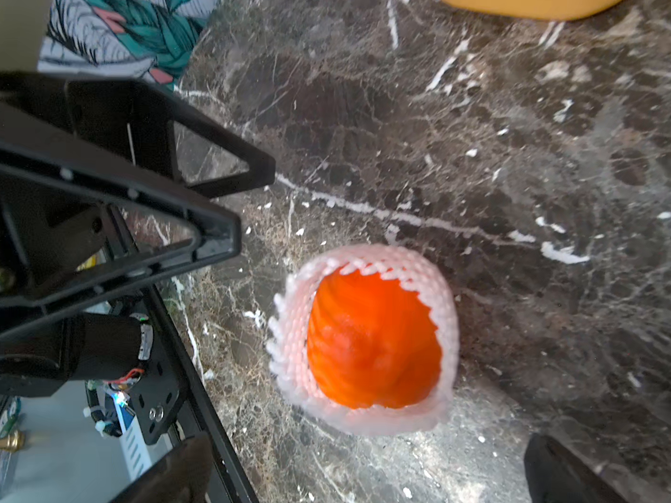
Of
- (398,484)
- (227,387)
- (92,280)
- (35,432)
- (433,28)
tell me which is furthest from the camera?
(35,432)

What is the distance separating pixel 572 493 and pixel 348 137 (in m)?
0.25

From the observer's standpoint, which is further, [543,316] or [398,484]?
[398,484]

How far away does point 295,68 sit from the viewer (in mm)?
337

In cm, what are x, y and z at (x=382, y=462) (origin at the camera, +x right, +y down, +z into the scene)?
(2.9, 11.9, 18.4)

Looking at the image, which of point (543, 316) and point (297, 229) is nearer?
point (543, 316)

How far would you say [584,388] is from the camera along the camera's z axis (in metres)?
0.14

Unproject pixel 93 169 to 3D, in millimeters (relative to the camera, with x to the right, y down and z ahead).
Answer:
(-68, -21, 99)

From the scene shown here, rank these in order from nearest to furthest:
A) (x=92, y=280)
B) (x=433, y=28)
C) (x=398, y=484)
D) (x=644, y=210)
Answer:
(x=92, y=280) → (x=644, y=210) → (x=398, y=484) → (x=433, y=28)

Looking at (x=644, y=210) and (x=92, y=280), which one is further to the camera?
(x=644, y=210)

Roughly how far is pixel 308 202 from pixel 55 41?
442 mm

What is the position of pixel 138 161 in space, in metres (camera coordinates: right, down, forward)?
(-0.112, -0.048, 0.199)

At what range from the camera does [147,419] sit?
329 mm

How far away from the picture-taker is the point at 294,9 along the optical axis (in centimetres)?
36.4

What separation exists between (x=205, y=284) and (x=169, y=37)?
401 mm

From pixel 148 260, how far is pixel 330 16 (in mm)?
304

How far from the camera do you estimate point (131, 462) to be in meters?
0.34

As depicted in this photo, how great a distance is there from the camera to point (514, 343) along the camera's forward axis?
0.515ft

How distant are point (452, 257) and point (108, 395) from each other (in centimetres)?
41.5

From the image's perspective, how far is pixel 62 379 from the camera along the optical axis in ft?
0.99

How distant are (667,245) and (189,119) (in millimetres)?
245

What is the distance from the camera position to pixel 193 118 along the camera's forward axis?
18.9cm

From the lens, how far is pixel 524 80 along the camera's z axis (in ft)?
0.62
